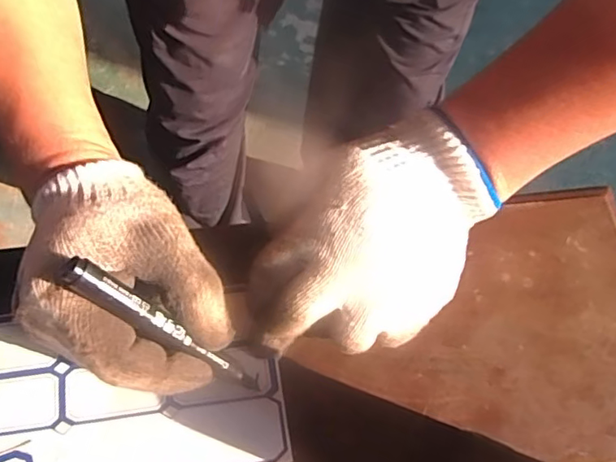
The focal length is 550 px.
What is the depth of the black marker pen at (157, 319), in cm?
28.7
